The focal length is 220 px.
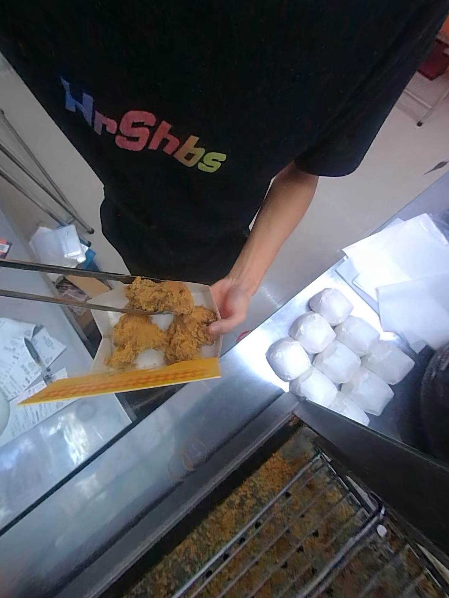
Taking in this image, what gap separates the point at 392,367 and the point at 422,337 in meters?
0.131

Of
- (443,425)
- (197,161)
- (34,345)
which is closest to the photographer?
(197,161)

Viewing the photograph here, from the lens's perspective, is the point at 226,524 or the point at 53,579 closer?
the point at 226,524

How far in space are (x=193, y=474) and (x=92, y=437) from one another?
0.226 m

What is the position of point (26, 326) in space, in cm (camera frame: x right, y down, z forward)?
(-45.8, 6.4, 50.4)

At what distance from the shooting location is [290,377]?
472 mm

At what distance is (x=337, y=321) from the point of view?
1.647 feet

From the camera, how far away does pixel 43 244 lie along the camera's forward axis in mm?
1176

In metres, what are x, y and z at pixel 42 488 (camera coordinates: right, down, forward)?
(-0.364, 0.380, 0.436)

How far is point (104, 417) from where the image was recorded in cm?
47.5

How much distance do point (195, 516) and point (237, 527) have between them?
0.064 metres

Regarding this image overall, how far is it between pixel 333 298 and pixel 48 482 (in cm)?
71.3

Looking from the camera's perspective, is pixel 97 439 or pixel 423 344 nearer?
pixel 97 439

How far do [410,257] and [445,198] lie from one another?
232mm

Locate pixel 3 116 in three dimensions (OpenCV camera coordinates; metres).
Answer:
(-1.814, -1.501, 1.796)

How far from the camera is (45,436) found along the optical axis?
0.460 meters

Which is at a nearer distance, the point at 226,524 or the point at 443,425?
the point at 226,524

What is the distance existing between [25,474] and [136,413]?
0.236 metres

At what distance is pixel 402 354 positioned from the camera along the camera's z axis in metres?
0.481

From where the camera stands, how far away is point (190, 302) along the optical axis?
31.3cm

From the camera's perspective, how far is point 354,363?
482 mm

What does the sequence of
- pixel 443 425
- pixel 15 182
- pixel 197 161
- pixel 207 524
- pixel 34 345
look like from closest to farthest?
pixel 197 161 → pixel 207 524 → pixel 443 425 → pixel 34 345 → pixel 15 182

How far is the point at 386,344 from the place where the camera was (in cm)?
49.2
